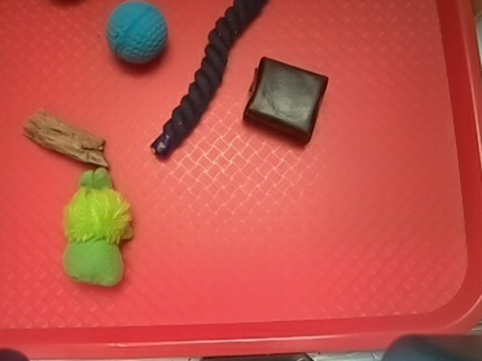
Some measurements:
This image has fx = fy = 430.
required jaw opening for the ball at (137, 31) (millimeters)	39
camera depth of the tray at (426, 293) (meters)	0.278
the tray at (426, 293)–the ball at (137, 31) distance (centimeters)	25.3
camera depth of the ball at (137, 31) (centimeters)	26.8
